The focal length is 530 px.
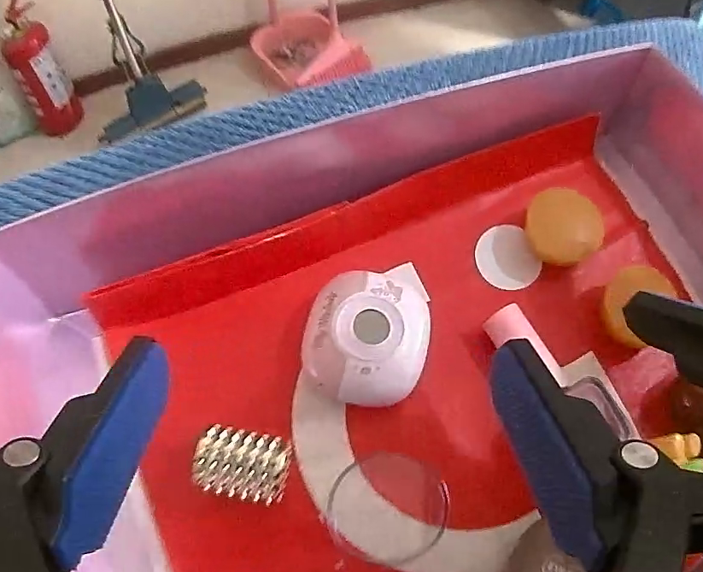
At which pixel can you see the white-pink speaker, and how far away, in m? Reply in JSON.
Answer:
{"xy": [368, 337], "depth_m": 0.193}

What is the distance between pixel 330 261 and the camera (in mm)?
230

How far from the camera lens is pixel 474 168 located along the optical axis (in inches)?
9.02

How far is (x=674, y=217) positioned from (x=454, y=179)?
0.132 meters

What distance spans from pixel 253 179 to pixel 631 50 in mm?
191

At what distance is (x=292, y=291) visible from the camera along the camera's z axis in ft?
0.735

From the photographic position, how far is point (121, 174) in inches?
10.20

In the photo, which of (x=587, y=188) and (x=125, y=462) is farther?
(x=587, y=188)

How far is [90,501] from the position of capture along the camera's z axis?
72mm

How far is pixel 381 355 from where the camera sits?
0.625ft

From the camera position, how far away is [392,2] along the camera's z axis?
139.3 cm

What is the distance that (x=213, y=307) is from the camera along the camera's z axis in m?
0.219

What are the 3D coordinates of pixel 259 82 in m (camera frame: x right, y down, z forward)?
(-0.237, -0.521, 1.272)

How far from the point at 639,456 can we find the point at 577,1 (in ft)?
5.908

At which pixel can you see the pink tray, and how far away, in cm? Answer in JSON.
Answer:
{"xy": [32, 311], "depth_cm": 18.6}

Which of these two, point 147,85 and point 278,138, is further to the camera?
point 147,85

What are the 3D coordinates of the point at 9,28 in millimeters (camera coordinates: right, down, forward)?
(-785, -562, 913)

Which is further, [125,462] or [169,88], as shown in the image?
[169,88]

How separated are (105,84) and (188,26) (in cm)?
27.8
